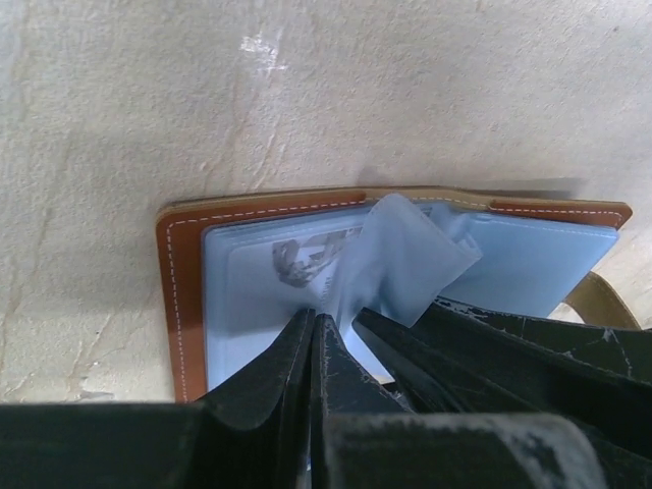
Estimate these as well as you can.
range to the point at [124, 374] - 6.1 in
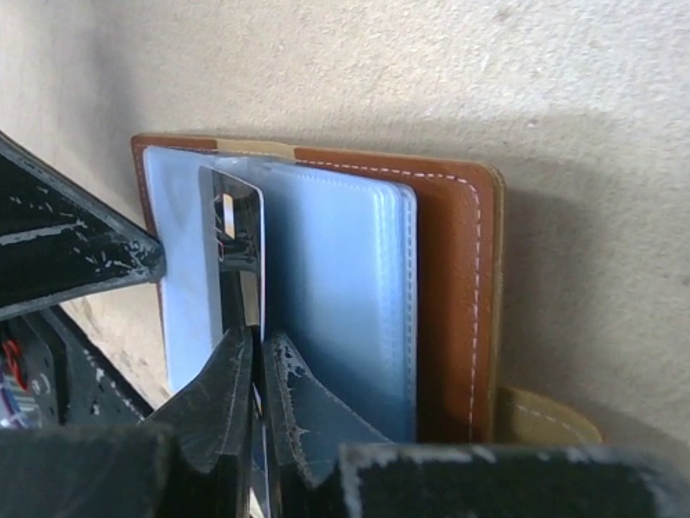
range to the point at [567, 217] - 4.6 in
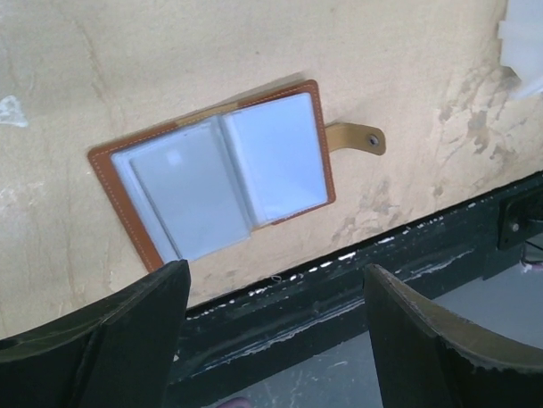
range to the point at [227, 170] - 10.6 in
